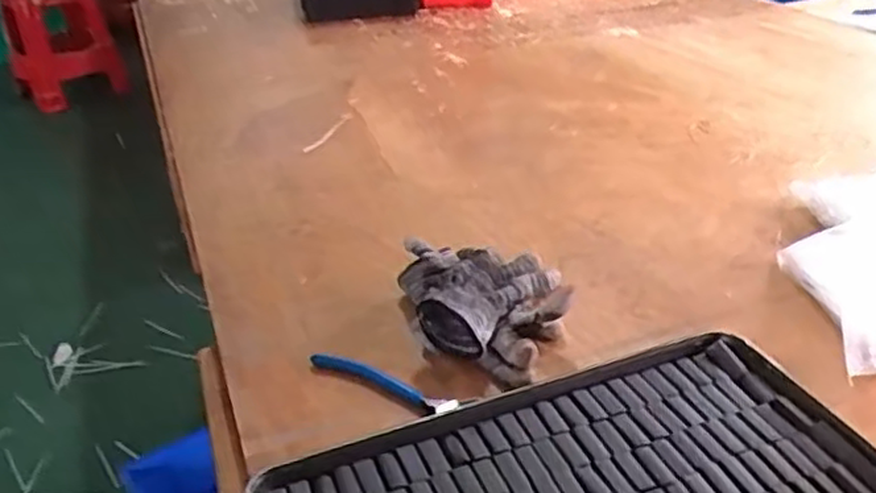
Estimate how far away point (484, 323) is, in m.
0.63
